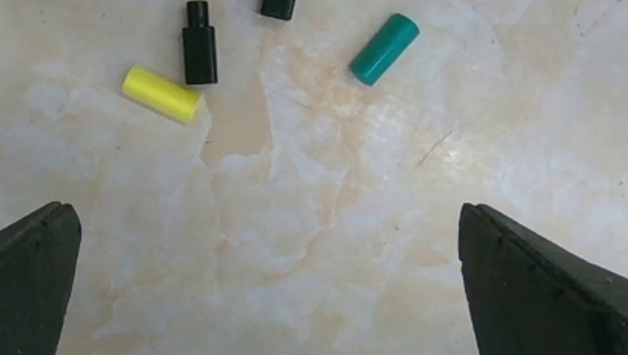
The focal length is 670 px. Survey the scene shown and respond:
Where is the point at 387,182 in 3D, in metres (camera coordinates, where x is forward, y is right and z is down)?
(0.287, 0.030, 0.002)

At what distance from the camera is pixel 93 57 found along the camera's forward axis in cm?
26.5

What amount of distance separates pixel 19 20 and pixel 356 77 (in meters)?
0.140

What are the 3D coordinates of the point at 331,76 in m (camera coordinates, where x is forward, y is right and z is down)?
(0.277, 0.007, -0.043)

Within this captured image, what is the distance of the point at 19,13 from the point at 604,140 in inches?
9.91

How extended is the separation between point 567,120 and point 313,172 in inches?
4.37

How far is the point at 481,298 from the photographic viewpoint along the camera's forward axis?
14.0 cm

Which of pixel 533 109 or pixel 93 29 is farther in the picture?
pixel 533 109

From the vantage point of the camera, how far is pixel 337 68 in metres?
0.276

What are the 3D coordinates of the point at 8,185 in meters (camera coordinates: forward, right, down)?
(0.270, -0.128, 0.003)

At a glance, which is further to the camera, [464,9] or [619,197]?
[619,197]

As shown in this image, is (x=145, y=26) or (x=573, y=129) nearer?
(x=145, y=26)

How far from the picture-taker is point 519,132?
11.40 inches

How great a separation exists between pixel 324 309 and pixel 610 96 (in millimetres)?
153

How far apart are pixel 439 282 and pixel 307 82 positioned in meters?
0.105

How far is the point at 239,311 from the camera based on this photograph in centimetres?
29.1

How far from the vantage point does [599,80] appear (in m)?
0.289

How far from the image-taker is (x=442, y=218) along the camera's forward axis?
29.3cm

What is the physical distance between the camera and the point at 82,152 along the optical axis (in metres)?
0.271

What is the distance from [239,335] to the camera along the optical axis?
0.293 metres

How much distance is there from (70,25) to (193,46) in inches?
2.07
